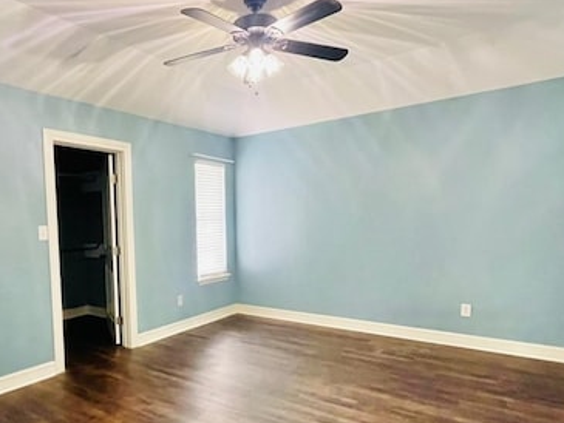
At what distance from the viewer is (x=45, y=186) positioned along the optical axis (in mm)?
3249

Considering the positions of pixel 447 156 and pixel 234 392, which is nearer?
pixel 234 392

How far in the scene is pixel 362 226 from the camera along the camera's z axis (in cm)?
485

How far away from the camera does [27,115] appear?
3141 millimetres

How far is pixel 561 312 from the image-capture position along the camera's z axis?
397cm

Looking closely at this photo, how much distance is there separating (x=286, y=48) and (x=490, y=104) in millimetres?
2623

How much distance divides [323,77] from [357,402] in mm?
2730

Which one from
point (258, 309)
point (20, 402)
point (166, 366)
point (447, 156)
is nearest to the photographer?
point (20, 402)

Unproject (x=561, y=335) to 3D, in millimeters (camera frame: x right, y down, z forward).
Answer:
(2354, 1109, 3966)

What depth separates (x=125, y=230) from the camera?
13.1 feet

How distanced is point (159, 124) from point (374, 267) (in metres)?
2.85

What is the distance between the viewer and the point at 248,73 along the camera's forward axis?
8.15 feet

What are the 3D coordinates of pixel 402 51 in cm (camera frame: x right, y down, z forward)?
(86, -120, 350)

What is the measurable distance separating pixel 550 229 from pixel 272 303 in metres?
2.97

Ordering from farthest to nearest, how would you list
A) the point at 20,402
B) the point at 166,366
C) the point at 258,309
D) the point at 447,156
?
1. the point at 258,309
2. the point at 447,156
3. the point at 166,366
4. the point at 20,402

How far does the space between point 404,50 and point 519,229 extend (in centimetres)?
197

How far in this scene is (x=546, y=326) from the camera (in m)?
4.02

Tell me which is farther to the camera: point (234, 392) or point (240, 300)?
point (240, 300)

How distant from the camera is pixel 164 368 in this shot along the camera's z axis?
11.3ft

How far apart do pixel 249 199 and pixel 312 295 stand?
1520mm

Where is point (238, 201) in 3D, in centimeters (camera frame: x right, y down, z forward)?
(-65, -12, 569)

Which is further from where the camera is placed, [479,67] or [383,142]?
[383,142]

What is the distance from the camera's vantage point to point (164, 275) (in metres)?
4.43
